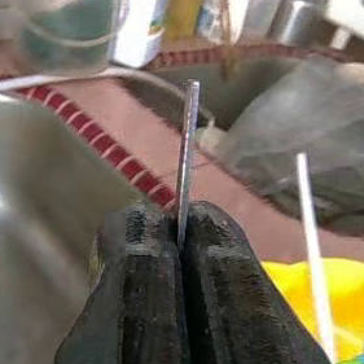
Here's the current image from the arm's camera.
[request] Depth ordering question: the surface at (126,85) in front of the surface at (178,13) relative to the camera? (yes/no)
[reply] yes
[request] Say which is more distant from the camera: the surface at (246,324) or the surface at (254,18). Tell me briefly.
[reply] the surface at (254,18)
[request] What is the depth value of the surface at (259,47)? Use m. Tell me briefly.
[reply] I'd say 0.774 metres.
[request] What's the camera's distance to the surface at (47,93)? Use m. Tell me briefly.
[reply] The camera is 0.492 metres from the surface at (47,93).
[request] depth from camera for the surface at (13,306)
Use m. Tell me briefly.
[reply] That's 0.472 metres.
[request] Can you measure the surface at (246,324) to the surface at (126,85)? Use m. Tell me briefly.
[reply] approx 0.506 metres
